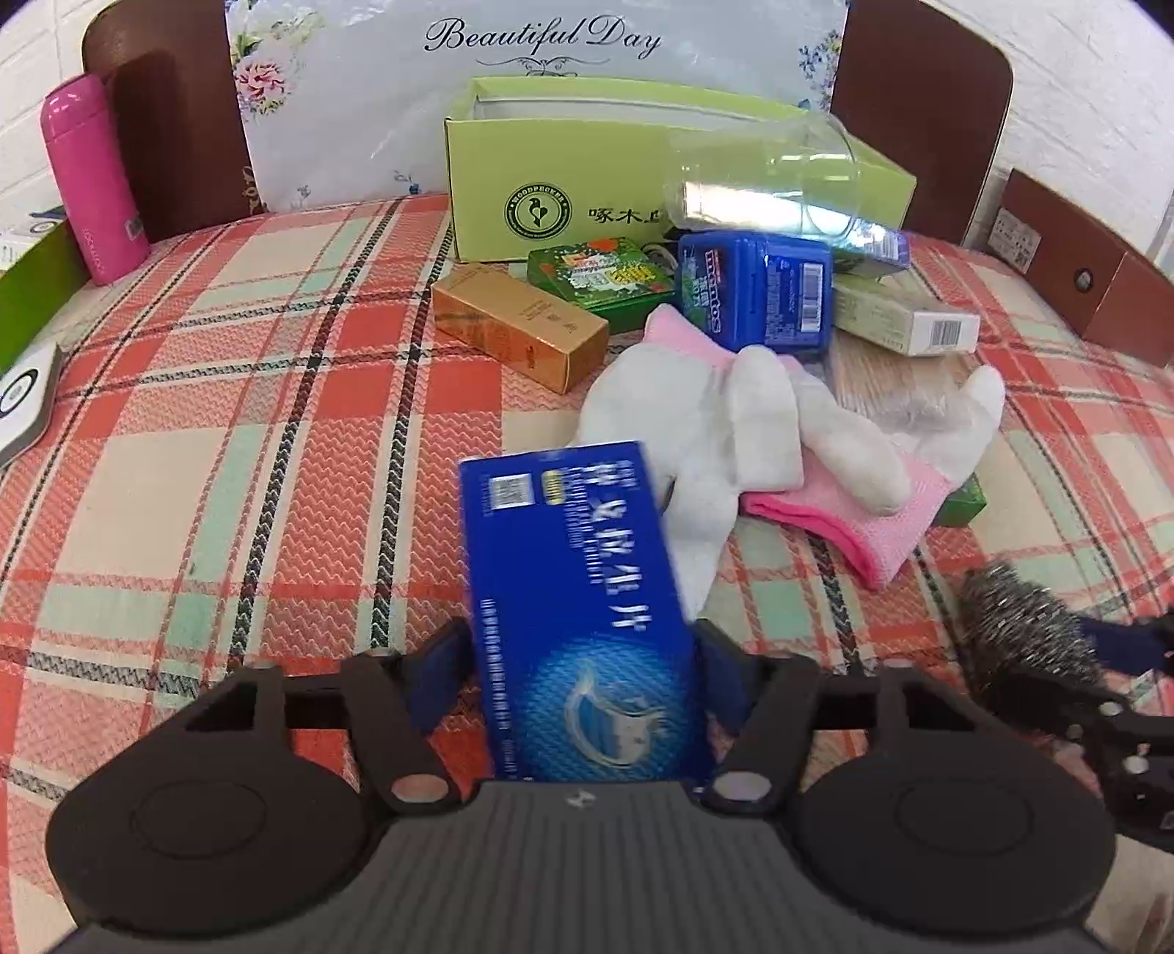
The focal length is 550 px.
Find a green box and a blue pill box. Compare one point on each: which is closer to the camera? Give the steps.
Green box: pixel (564, 160), depth ≈ 24.1 cm
Blue pill box: pixel (580, 634), depth ≈ 12.9 cm
Depths: 12.9 < 24.1
Closer to the camera: blue pill box
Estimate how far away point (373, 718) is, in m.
0.08
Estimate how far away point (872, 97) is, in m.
0.33
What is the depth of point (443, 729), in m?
0.14
